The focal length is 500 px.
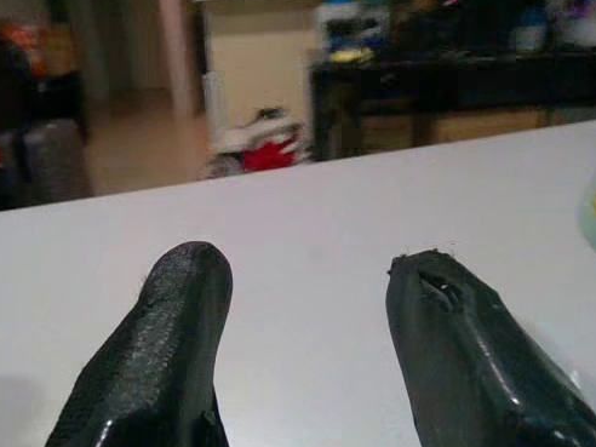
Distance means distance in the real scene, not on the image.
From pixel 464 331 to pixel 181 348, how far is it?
4.0 centimetres

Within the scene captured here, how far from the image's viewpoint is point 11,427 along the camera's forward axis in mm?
284

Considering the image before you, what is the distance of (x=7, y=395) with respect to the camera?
306 millimetres

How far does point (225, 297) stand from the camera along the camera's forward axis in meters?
0.089

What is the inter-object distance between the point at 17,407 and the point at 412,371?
0.300 metres

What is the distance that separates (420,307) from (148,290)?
46 millimetres

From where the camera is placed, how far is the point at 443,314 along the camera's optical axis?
76 mm

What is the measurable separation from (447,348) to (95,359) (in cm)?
5.1

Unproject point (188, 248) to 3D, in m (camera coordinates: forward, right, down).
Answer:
(0.086, -0.020, 0.005)

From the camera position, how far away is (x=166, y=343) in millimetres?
65

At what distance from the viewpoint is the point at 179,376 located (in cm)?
6.1

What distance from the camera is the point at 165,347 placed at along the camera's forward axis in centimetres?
6.4

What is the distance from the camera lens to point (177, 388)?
60 mm

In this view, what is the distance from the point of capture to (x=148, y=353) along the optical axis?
0.208 ft

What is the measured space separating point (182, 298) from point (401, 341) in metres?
0.044

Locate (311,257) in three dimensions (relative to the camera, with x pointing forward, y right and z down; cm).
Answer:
(45.8, 1.2, 3.2)

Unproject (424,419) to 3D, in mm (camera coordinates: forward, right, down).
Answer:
(83, 21, 33)

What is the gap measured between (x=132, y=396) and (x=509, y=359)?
48 millimetres
